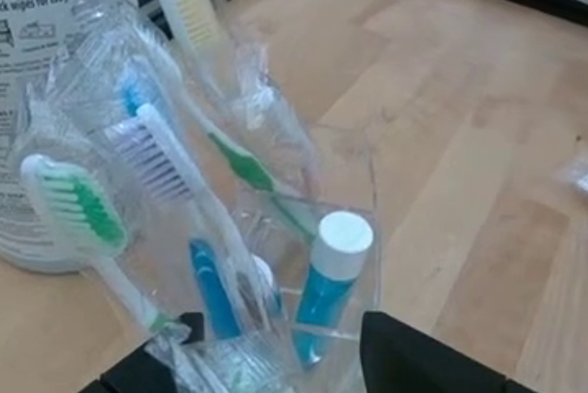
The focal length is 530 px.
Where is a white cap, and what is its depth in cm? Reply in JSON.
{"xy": [345, 231], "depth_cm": 21.9}
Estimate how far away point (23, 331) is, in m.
0.284
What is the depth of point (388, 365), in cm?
9.1
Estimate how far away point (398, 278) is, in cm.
31.9
